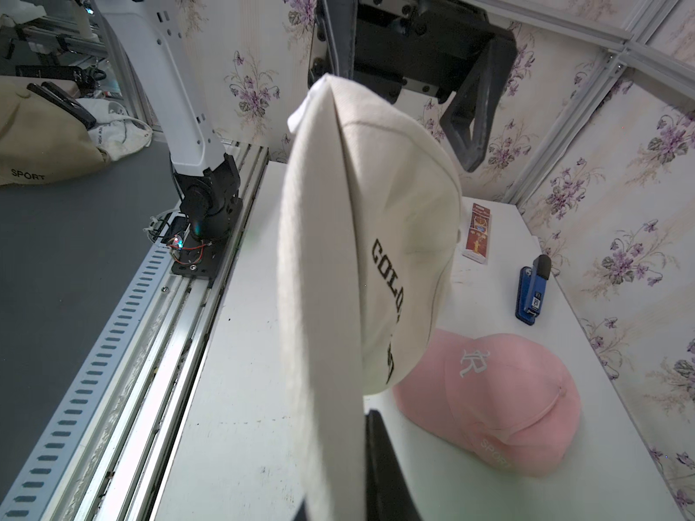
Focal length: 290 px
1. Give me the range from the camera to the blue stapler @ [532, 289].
58.2 centimeters
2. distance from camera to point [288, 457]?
37.1 centimeters
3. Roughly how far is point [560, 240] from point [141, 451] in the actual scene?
89.9 centimeters
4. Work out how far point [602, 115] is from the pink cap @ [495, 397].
68.5 centimeters
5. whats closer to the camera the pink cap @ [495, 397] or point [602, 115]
The pink cap @ [495, 397]
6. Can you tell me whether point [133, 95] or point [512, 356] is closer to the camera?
Point [512, 356]
